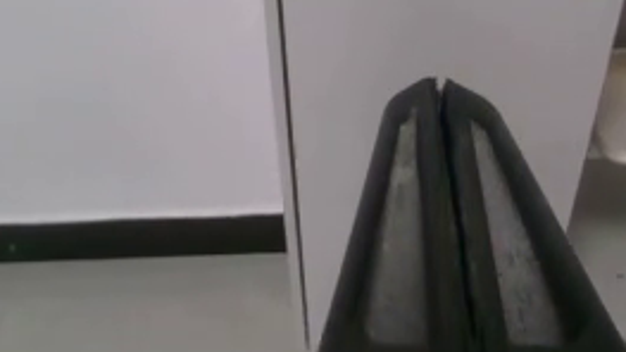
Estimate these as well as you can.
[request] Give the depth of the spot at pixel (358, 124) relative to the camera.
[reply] approx. 60.5 cm
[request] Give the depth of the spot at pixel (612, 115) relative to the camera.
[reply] approx. 75.0 cm
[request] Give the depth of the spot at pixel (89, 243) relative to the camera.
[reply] approx. 111.1 cm
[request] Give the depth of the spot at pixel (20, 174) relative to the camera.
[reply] approx. 103.8 cm
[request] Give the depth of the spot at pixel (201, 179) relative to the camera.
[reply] approx. 104.8 cm
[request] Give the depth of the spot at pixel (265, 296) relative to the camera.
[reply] approx. 108.0 cm
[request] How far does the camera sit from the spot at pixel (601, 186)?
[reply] approx. 99.1 cm
